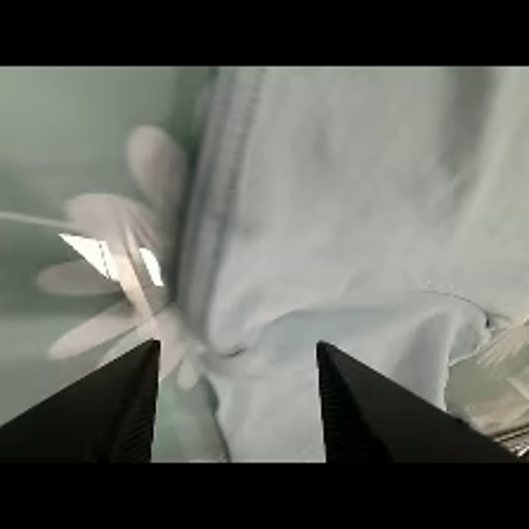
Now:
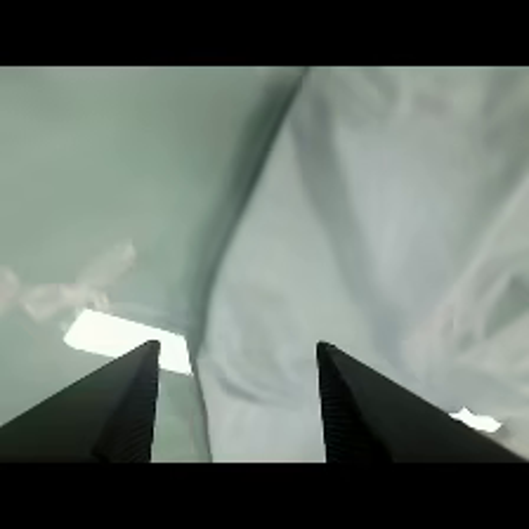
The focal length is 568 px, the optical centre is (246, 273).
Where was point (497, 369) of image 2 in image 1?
[485, 245]
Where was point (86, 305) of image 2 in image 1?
out of view
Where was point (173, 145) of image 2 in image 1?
out of view
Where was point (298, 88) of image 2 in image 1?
out of view
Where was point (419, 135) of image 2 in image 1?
out of view
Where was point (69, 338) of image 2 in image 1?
out of view
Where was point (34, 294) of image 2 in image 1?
out of view
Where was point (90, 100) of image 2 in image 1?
out of view
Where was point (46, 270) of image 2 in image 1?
out of view
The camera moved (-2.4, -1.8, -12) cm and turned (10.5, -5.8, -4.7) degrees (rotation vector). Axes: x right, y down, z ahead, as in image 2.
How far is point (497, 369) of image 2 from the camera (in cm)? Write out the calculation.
In image 1: (485, 245)
Lens distortion: small
Corrected for the turn = (485, 245) rotated by (-10.5, 5.8, 4.7) degrees = (556, 374)
Disparity in x = 556 − 497 = 59 px
Pixels from centre = 556 − 246 = 310 px
Depth = (focal length × move right − pixels from centre × move ahead) ÷ disparity = (568 × (-2.4) − 310 × (-12)) ÷ 59 = (-1363.2 − (-3720)) ÷ 59 = 2356.8 ÷ 59 = 39.9 cm
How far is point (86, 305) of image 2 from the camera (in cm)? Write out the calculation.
In image 1: out of view, so can't triangulate
Depth by eye ≈ 22.5 cm
